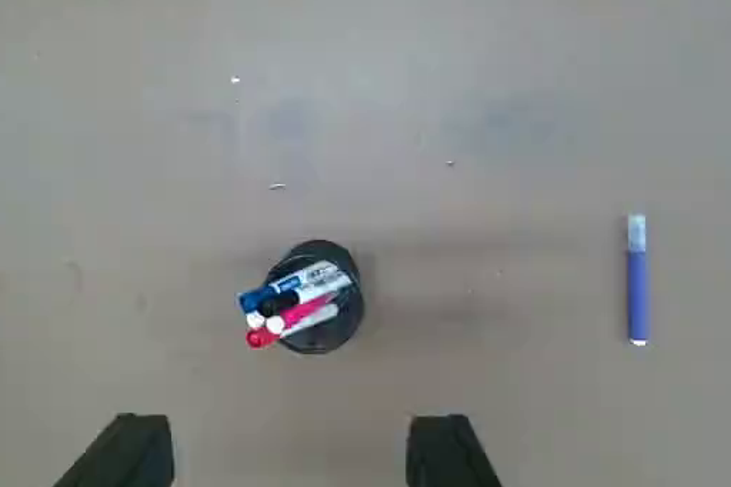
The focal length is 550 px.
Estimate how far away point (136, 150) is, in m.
0.56
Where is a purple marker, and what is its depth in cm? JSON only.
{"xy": [637, 269], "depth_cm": 54.6}
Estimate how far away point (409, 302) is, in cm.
56.8
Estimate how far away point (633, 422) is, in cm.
57.7
